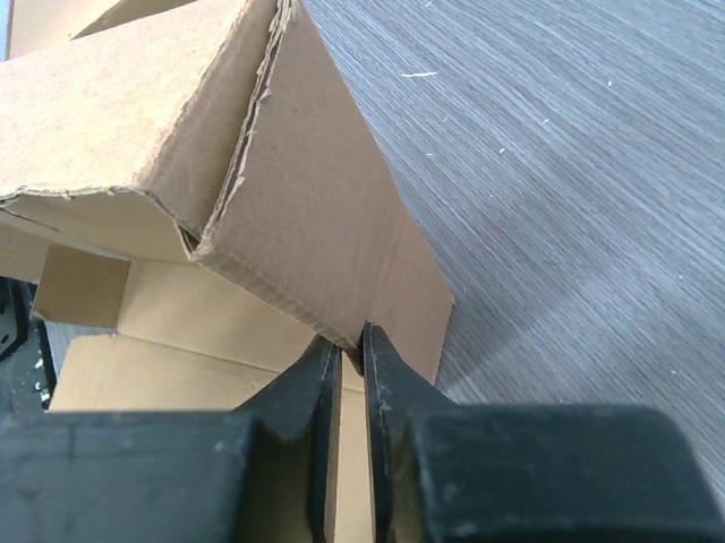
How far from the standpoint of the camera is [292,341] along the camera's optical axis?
26.8 cm

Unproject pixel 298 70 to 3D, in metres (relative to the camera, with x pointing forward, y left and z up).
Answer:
(0.094, 0.012, 0.044)

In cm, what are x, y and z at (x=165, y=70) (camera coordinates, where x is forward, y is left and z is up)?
(8.4, 3.6, 3.9)

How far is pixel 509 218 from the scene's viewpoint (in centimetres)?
23.7

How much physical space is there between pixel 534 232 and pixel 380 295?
0.401 feet

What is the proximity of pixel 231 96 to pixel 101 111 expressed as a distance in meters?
0.027

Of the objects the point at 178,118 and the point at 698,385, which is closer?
the point at 178,118

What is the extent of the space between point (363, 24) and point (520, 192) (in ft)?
0.597

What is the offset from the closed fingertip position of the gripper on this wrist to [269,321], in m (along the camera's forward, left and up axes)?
(0.129, 0.052, -0.010)

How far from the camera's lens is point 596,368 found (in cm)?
20.1

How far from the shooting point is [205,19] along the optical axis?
0.089 meters

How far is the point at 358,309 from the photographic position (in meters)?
0.131

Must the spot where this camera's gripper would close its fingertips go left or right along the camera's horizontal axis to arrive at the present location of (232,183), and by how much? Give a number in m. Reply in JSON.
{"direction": "left", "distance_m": 0.020}

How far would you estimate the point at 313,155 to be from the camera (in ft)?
0.334

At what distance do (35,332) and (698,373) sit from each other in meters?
0.481

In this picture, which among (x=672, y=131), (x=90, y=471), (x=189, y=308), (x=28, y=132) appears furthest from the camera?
(x=189, y=308)

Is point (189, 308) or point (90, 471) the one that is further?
point (189, 308)

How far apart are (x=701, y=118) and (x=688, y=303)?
91 mm

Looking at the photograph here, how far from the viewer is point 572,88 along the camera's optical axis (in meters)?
0.240

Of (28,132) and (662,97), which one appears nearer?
(28,132)

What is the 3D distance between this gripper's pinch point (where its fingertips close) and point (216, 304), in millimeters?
177

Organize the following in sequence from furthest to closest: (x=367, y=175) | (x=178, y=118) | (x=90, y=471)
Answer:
1. (x=367, y=175)
2. (x=178, y=118)
3. (x=90, y=471)

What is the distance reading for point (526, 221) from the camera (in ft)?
0.762

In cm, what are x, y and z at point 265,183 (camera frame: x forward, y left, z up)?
(8.7, 1.8, 1.8)

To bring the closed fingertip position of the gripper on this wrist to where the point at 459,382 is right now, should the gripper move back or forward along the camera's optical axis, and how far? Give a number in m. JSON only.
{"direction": "forward", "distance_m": 0.076}

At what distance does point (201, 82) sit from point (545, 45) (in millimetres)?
245

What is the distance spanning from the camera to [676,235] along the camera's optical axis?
0.201 metres
